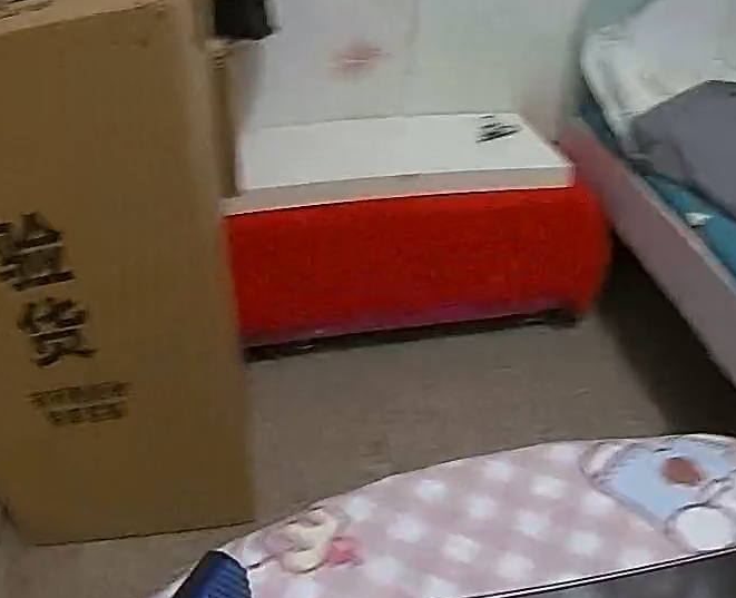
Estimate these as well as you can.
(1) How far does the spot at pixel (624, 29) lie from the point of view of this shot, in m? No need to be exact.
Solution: approx. 1.41 metres
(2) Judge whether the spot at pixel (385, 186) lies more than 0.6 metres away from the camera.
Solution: yes
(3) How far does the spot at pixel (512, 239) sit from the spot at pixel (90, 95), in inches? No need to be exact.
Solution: approx. 34 inches
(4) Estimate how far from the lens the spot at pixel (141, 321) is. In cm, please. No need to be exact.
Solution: approx. 87 centimetres
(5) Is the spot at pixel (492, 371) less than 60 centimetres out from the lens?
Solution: no
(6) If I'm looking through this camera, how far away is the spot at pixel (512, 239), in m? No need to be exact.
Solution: approx. 1.31 metres
